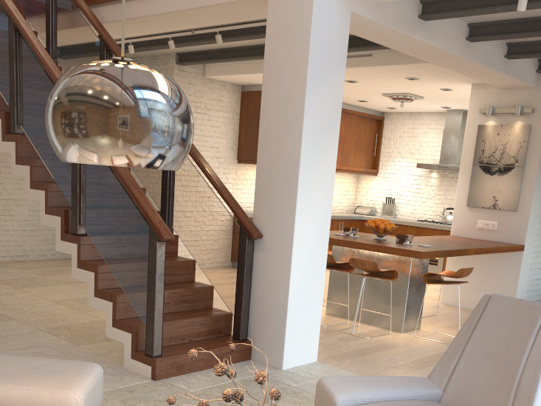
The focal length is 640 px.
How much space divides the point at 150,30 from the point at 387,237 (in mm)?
3374

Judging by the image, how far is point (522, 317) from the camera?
311 centimetres

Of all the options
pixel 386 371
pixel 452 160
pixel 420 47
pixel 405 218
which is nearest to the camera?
pixel 386 371

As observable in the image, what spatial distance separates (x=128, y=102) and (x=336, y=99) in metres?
3.97

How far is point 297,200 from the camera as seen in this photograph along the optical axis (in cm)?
494

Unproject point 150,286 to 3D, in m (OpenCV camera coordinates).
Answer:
(-0.85, 0.59, 4.54)

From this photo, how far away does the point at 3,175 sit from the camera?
9272 millimetres

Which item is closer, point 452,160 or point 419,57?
point 419,57

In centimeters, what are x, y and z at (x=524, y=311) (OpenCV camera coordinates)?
(125, 53, 313)

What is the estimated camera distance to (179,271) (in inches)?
219

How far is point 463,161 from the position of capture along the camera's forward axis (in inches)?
336

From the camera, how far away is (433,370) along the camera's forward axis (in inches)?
132

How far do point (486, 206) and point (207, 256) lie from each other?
14.1 ft

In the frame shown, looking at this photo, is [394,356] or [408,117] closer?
[394,356]

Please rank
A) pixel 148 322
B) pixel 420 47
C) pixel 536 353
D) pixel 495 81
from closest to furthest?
pixel 536 353
pixel 148 322
pixel 420 47
pixel 495 81

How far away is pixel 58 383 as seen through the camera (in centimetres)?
287

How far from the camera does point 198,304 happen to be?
5.42 m

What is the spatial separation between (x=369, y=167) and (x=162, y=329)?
8513 millimetres

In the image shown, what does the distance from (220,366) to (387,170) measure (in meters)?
10.8

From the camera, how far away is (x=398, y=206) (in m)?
12.3

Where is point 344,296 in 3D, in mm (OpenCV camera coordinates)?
(828, 1036, 7159)

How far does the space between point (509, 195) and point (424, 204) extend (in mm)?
3851

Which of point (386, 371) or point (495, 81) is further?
point (495, 81)
